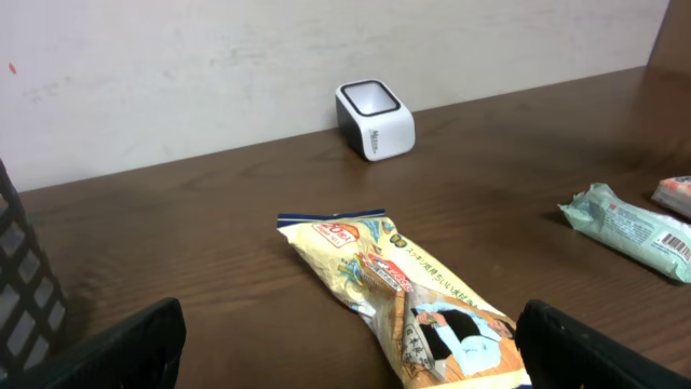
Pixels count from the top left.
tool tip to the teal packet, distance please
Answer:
The teal packet is 33.3 cm away.
